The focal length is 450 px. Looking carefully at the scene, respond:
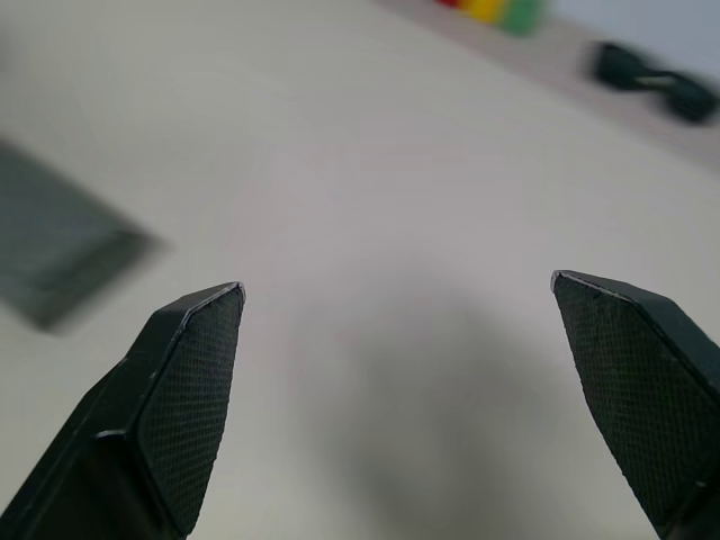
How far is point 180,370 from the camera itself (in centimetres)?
6.7

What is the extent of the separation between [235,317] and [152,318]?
0.026 m

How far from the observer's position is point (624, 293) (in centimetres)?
7.7

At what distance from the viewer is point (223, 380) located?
0.289 ft

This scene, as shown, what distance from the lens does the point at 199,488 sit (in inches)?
2.87

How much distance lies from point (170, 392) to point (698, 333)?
7.9 cm

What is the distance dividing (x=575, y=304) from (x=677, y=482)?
0.038m

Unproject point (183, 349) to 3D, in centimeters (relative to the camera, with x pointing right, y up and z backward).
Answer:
(-2.7, -1.2, -6.9)

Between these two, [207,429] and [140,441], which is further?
[207,429]

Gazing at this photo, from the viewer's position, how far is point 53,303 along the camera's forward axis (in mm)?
202

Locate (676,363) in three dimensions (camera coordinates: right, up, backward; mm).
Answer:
(46, -13, -63)

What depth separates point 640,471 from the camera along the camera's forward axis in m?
0.071

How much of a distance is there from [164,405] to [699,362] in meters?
0.075

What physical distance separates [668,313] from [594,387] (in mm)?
22

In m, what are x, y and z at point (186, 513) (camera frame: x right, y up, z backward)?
(-0.026, -0.037, -0.067)

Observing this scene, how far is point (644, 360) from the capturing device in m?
0.070

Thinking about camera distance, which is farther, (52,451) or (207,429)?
(207,429)

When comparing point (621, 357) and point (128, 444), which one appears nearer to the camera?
point (128, 444)

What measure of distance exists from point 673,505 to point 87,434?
0.266 feet

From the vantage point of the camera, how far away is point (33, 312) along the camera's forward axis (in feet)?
0.649

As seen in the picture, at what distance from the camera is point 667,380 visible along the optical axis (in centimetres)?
6.4
